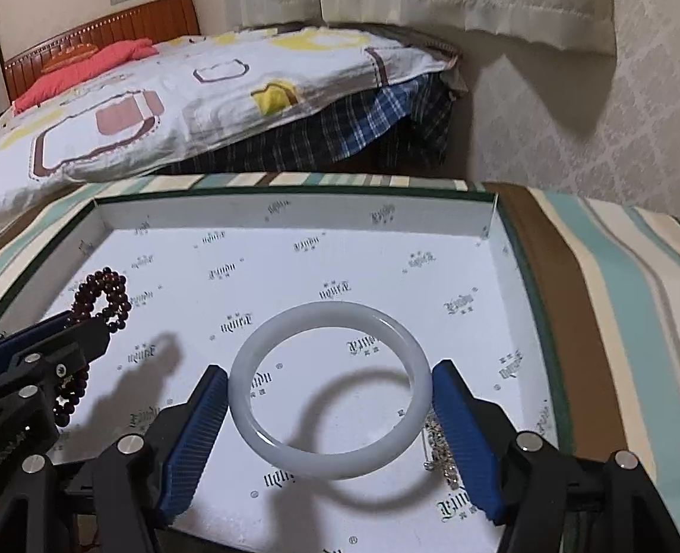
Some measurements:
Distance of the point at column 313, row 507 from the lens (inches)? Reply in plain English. The point at column 313, row 507 lies at roughly 4.9 inches from the camera.
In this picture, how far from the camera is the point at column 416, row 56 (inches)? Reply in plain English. The camera sees the point at column 416, row 56 at a depth of 27.7 inches.
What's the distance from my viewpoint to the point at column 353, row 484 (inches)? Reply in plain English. The range from the camera to the point at column 353, row 484 is 5.2 inches.
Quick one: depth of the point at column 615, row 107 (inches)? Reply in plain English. From the viewpoint of this photo, the point at column 615, row 107 is 19.3 inches away.
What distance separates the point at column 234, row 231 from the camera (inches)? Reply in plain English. The range from the camera to the point at column 234, row 231 is 10.5 inches.
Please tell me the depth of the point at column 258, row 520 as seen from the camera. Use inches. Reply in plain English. The distance between the lens and the point at column 258, row 520 is 4.7 inches.
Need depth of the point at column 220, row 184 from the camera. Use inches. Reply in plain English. The point at column 220, row 184 sits 14.6 inches from the camera.
